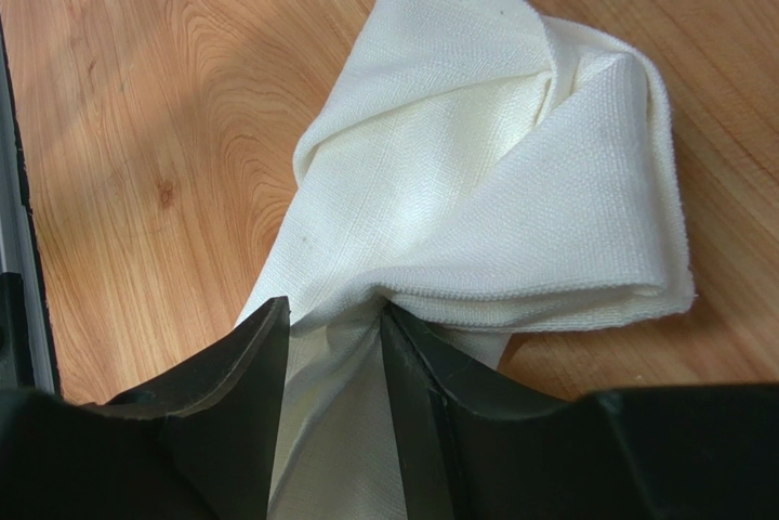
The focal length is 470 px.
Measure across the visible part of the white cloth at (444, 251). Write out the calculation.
True size ≈ 13.0 cm
Edges: (261, 276), (682, 220)
Size in the image = √((682 - 261)² + (276 - 220)²) = 425 px
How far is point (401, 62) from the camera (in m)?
0.155
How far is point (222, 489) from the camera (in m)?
0.071
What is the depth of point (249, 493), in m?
0.089
